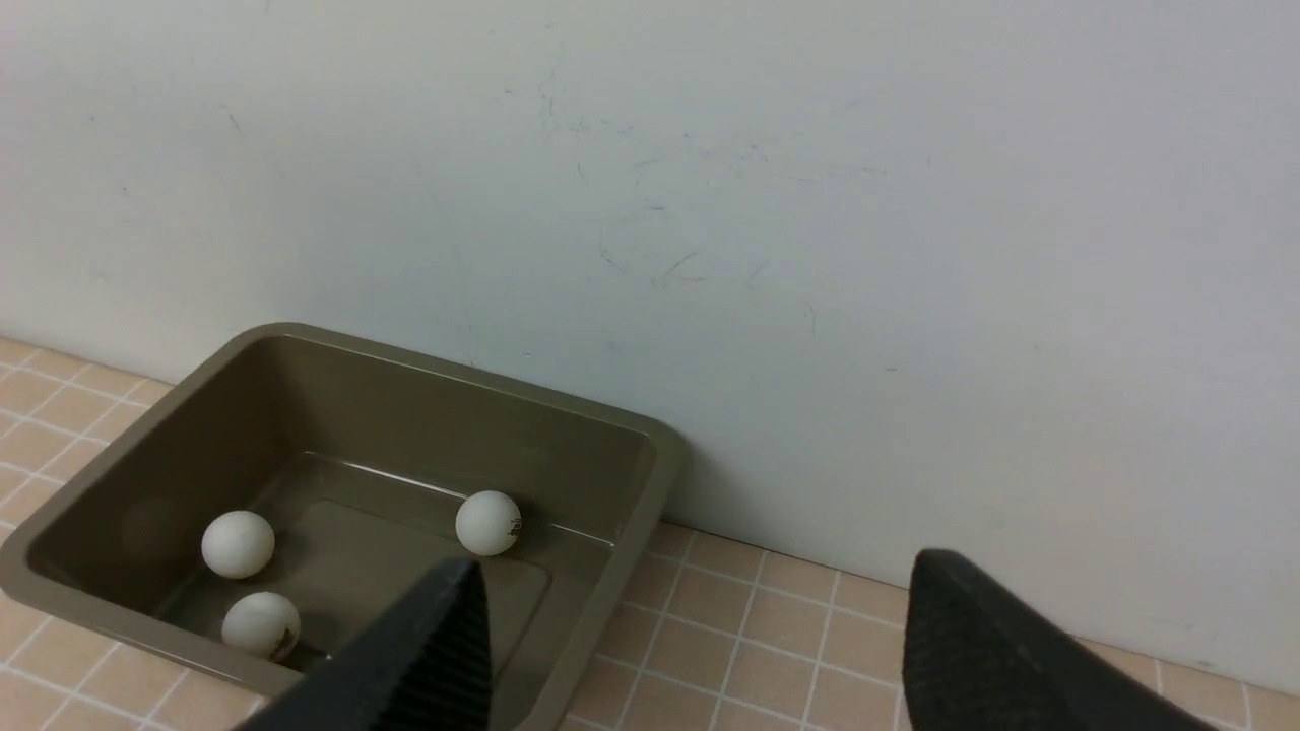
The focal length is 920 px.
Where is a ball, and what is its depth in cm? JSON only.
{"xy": [490, 524], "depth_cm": 56.3}
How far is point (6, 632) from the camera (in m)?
0.530
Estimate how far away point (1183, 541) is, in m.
0.498
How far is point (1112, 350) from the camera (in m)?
0.440
